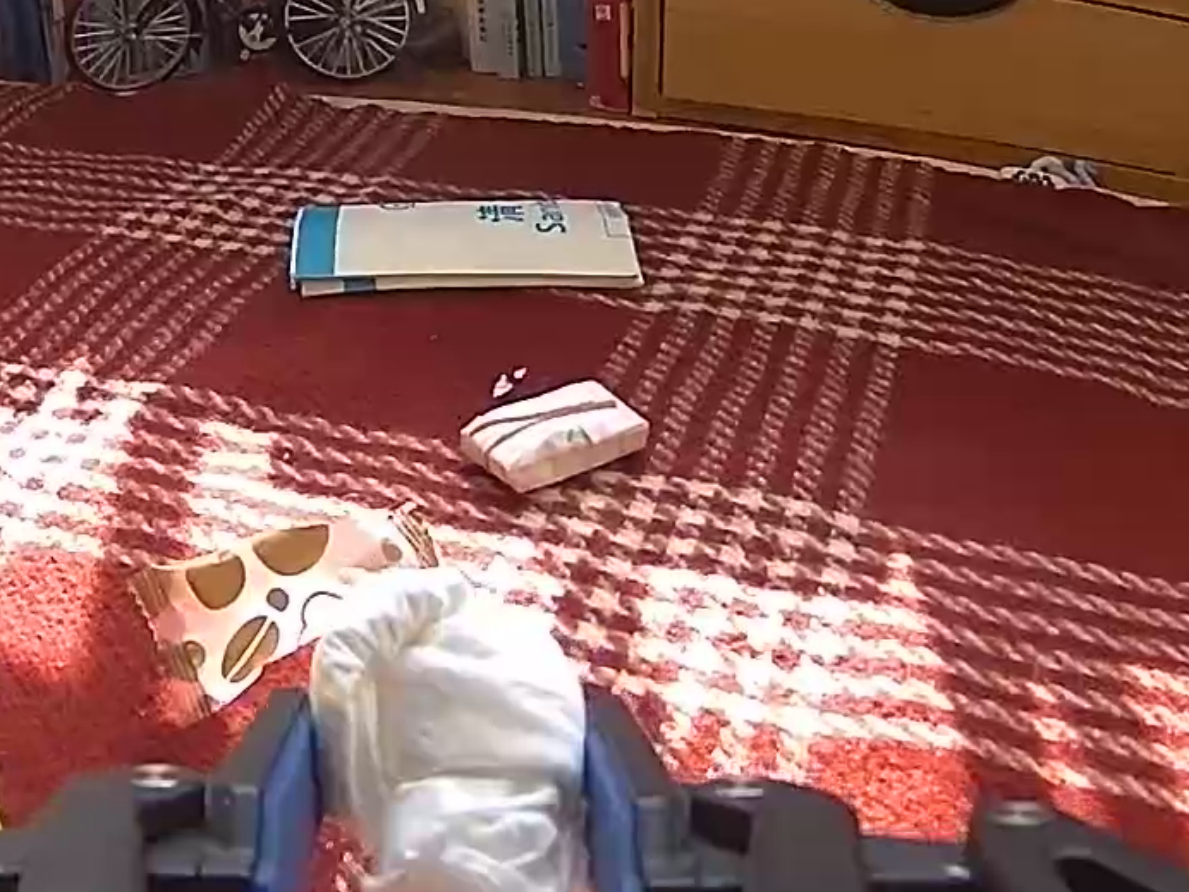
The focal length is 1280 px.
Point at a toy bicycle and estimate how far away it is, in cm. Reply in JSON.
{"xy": [249, 2], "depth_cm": 61.2}
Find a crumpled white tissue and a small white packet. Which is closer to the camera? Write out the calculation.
Crumpled white tissue: pixel (456, 750), depth ≈ 13.2 cm
Small white packet: pixel (550, 432), depth ≈ 33.5 cm
Compare the depths: 13.2 < 33.5
Closer to the camera: crumpled white tissue
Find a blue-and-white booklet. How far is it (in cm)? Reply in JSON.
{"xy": [464, 243], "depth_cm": 43.3}
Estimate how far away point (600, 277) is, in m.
0.421
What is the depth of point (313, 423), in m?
0.364
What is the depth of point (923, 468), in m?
0.334
